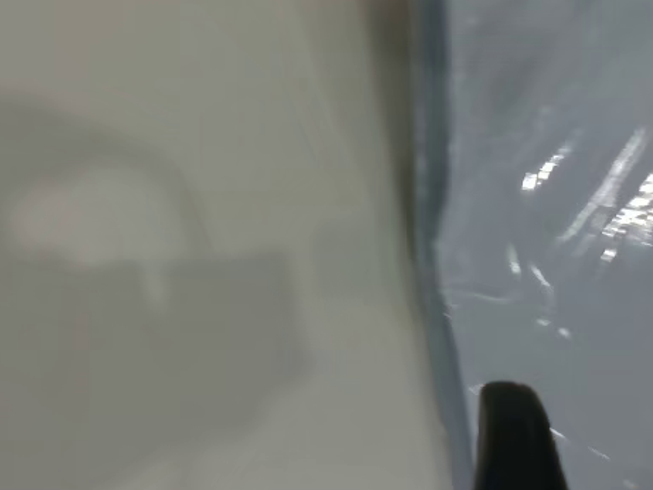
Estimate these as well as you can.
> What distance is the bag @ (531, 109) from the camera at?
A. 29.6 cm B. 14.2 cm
A. 29.6 cm
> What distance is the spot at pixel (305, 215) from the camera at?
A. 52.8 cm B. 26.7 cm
B. 26.7 cm
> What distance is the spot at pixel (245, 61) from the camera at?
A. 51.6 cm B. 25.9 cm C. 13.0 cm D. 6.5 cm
B. 25.9 cm
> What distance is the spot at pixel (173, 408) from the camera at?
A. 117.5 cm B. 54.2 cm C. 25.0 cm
C. 25.0 cm
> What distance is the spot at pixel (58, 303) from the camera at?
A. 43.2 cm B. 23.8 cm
B. 23.8 cm
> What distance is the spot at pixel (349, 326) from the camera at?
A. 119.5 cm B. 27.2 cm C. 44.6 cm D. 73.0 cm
B. 27.2 cm
